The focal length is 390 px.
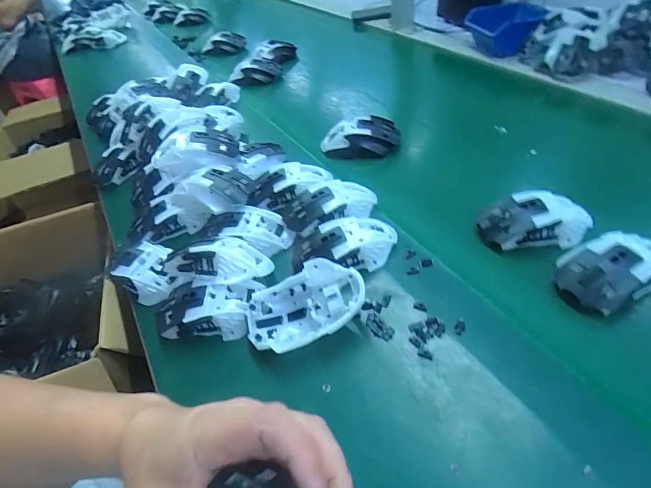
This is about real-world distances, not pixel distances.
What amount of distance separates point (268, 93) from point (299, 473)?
0.754 m

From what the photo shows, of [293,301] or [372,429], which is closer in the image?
[372,429]

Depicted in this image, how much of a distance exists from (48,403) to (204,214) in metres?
0.286

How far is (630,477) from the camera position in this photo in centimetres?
25.8

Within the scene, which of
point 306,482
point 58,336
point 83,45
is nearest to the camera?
point 306,482

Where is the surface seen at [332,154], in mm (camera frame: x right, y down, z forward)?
(10, -134, 573)

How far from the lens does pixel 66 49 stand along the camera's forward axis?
1.228 meters

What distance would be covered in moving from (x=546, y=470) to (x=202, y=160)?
0.480 meters

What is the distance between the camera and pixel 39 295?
0.763 m

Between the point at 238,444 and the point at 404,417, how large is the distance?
0.513 ft

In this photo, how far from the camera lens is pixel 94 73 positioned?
45.45 inches

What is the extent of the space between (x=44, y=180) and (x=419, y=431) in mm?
1585

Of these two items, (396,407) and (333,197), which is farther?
(333,197)

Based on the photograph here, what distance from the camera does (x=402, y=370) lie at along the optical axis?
333 millimetres

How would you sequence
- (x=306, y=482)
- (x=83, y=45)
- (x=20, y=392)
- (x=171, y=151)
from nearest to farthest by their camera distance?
(x=306, y=482) → (x=20, y=392) → (x=171, y=151) → (x=83, y=45)

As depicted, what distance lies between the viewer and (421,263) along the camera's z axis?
0.405 m

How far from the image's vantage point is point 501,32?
67.7 cm

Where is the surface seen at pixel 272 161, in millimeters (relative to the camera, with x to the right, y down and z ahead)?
(-75, -116, 546)

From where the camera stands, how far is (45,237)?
782mm

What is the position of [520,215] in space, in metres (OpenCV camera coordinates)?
(0.204, -0.030, 0.402)

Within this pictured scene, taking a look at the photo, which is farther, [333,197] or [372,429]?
[333,197]

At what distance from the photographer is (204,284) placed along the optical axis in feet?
1.293

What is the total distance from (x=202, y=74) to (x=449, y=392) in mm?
736
